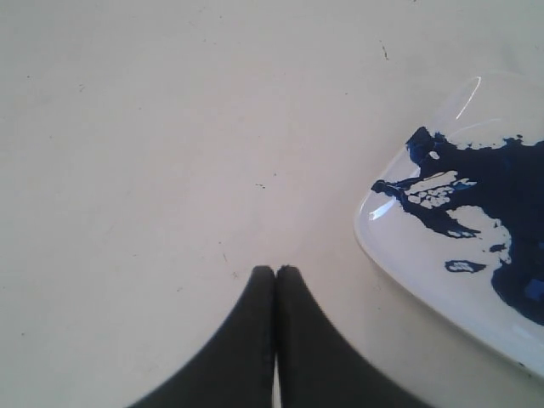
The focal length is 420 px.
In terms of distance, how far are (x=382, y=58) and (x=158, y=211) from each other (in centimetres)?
28.5

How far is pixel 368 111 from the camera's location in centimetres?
38.2

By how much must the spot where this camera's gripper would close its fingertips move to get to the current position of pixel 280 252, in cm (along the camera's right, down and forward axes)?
(0.5, 1.4, 16.3)

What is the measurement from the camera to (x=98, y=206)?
32.8 centimetres

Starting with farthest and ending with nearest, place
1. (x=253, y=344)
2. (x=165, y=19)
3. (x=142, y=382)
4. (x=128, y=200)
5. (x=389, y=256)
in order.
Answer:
(x=165, y=19) > (x=128, y=200) > (x=389, y=256) > (x=142, y=382) > (x=253, y=344)

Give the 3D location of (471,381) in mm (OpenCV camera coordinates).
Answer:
(104, 102, 219)

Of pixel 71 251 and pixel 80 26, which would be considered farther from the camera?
pixel 80 26

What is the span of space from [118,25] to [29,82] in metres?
0.147

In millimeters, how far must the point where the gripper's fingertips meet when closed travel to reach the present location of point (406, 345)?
148

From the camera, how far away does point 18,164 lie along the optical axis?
1.220 feet

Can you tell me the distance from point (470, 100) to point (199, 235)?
9.97 inches

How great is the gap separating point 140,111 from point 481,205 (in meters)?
0.312

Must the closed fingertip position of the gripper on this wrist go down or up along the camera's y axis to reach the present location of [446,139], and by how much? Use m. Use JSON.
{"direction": "up", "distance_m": 0.068}

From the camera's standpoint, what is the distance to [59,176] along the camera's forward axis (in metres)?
0.356

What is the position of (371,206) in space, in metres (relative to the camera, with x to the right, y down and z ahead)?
(0.069, 0.014, 0.287)

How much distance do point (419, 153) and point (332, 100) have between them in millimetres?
111

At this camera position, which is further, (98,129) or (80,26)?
(80,26)

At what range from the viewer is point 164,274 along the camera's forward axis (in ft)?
0.916

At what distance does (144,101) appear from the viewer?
42.7cm

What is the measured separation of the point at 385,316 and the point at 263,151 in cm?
16.9

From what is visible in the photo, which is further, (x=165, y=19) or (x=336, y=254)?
(x=165, y=19)

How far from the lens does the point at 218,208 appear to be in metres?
0.315

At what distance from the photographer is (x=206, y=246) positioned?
29.2 cm

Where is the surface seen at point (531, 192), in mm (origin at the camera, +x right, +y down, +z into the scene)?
(181, 5, 293)

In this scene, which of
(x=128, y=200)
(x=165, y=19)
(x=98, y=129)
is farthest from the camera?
(x=165, y=19)

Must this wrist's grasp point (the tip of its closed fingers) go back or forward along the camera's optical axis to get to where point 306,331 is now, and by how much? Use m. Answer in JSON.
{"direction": "back", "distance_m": 0.038}

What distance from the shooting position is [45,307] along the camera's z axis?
27.1 centimetres
